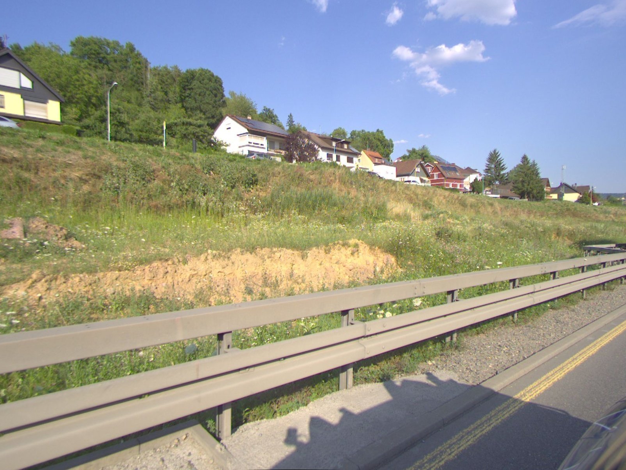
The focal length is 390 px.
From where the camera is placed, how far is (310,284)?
10.0 metres

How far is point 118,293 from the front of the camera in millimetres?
6827

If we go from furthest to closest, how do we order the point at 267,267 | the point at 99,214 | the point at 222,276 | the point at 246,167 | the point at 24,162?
the point at 246,167 → the point at 24,162 → the point at 99,214 → the point at 267,267 → the point at 222,276

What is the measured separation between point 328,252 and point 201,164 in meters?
17.1

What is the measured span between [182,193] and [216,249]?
598 inches

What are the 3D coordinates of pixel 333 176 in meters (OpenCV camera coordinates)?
(1.82, -4.99, 34.58)

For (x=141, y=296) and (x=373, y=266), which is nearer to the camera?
(x=141, y=296)

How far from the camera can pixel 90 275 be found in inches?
279

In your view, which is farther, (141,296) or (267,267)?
(267,267)

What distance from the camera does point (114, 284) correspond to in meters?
6.59

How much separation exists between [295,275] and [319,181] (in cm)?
2316

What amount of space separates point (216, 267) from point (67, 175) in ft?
41.8

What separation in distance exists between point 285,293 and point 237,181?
19365mm

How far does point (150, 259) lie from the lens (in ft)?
27.0

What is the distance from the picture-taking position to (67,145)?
23430 millimetres

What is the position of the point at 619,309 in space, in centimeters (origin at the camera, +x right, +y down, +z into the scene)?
(558, 131, 737)

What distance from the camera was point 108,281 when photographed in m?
7.19

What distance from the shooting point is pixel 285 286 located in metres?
9.80

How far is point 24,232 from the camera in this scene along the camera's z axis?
366 inches

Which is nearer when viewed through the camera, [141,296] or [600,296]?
[141,296]

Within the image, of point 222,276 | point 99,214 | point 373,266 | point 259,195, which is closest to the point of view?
point 222,276

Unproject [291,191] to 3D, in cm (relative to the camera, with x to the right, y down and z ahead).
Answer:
(-148, -292, 2688)

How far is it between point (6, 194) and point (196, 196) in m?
8.53
